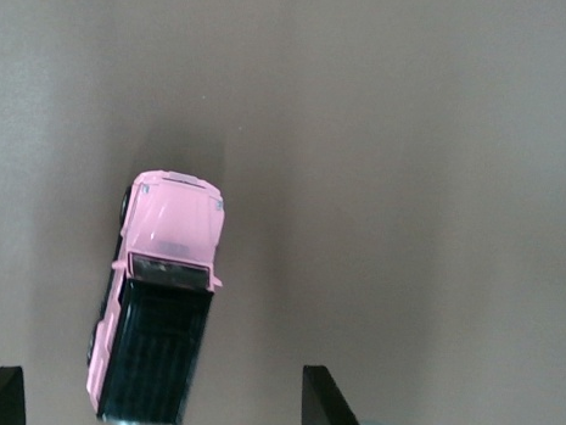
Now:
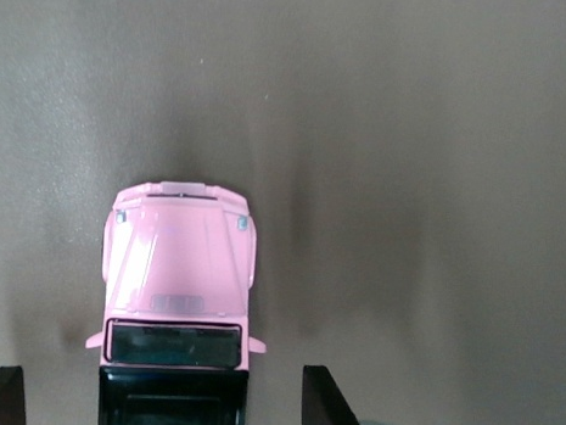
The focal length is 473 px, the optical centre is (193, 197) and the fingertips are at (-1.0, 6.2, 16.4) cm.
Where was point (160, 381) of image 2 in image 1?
[160, 293]
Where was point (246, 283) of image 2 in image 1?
[214, 243]
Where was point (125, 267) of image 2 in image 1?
[144, 221]
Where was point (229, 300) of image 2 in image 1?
[204, 251]
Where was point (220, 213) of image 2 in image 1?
[207, 197]
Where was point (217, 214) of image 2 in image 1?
[205, 198]
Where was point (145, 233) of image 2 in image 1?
[159, 202]
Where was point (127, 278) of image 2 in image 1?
[144, 228]
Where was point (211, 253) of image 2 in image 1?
[197, 222]
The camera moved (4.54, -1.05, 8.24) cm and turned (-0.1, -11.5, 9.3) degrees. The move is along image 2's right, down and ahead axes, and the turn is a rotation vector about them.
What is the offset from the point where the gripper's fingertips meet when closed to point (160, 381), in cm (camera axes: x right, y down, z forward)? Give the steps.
Same point in image 1: (160, 293)
Lens distortion: small
Corrected for the turn = (160, 293) rotated by (0.1, 11.5, -9.3) degrees = (271, 289)
Shift in x = 271 - 160 = 111 px
Pixels from centre = 271 - 193 = 78 px
Depth = (focal length · move right - pixels from centre · move ahead) / shift = (473 · 4.54 - 78 · 8.24) / 111 = (2147.42 - 642.72) / 111 = 1504.7 / 111 = 13.6 cm
Right of the camera = (x - centre x) · depth / focal length = (160 - 193) · 13.6 / 473 = -0.9 cm
Down from the camera = (y - centre y) · depth / focal length = (381 - 197) · 13.6 / 473 = 5.3 cm
Offset = (right, down, depth) - fingertips = (-0.9, 5.3, 13.6) - (-1.0, 6.2, 16.4) = (0.1, -0.9, -2.8) cm
Would closing now pinch that exact spot? maybe
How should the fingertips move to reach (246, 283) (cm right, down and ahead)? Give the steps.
Same point in image 1: (214, 243)
Lens distortion: small
Corrected for the turn = (214, 243) rotated by (0.1, 11.5, -9.3) degrees = (318, 232)
Shift in x = 318 - 246 = 72 px
Pixels from centre = 318 - 193 = 125 px
Depth = (focal length · move right - pixels from centre · move ahead) / shift = (473 · 4.54 - 125 · 8.24) / 72 = (2147.42 - 1030) / 72 = 1117.42 / 72 = 15.5 cm
Right of the camera = (x - centre x) · depth / focal length = (246 - 193) · 15.5 / 473 = 1.7 cm
Down from the camera = (y - centre y) · depth / focal length = (283 - 197) · 15.5 / 473 = 2.8 cm
Offset = (right, down, depth) - fingertips = (1.7, 2.8, 15.5) - (-1.0, 6.2, 16.4) = (2.7, -3.4, -0.9) cm
Would closing now pinch that exact spot? no
